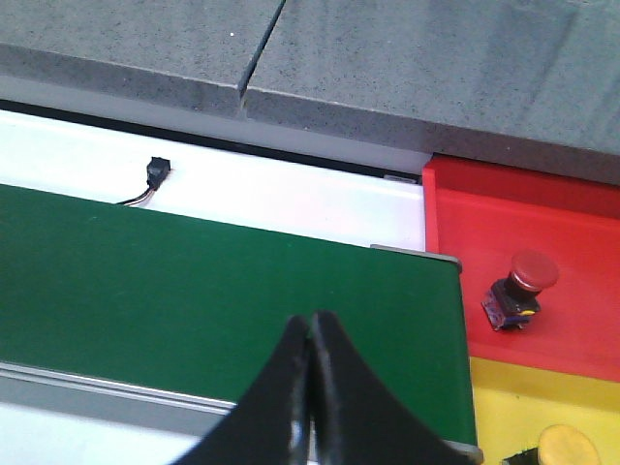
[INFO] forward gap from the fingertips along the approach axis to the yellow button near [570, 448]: 13.2 cm.
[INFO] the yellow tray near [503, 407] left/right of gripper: Right.
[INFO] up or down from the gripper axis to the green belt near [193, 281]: Down.
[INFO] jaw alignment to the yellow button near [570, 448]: Right by 15.9 cm and down by 16.4 cm.
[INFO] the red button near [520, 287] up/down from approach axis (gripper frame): Down by 12.1 cm.
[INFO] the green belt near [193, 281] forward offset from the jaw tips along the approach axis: 22.2 cm.
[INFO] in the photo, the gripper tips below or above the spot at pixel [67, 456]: Above.
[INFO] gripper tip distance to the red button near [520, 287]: 33.5 cm.
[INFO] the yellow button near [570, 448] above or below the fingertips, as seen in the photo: Below.
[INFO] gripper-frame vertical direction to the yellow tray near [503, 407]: Down.
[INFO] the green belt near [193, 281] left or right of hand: Left.
